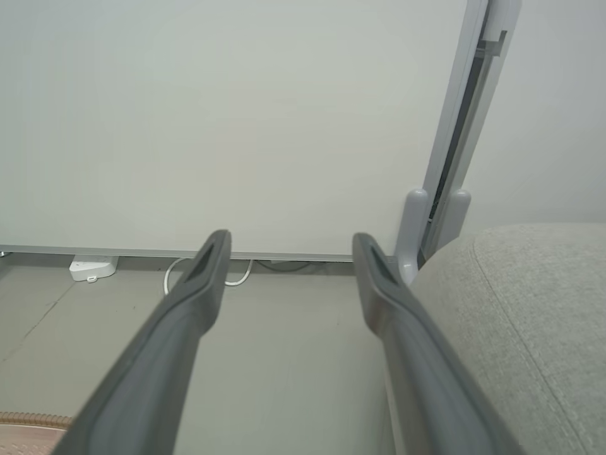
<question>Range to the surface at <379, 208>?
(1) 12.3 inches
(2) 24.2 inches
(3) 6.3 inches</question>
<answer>(2)</answer>
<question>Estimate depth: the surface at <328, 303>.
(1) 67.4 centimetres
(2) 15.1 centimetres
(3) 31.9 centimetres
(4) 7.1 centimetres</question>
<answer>(1)</answer>
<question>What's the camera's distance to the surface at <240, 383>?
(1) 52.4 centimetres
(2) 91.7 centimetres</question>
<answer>(1)</answer>
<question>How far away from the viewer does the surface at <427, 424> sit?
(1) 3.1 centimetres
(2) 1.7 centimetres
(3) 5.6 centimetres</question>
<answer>(3)</answer>
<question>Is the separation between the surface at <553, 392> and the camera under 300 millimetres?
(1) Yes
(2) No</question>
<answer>(1)</answer>
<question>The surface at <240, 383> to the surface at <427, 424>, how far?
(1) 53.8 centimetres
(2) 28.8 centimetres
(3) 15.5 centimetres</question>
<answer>(1)</answer>
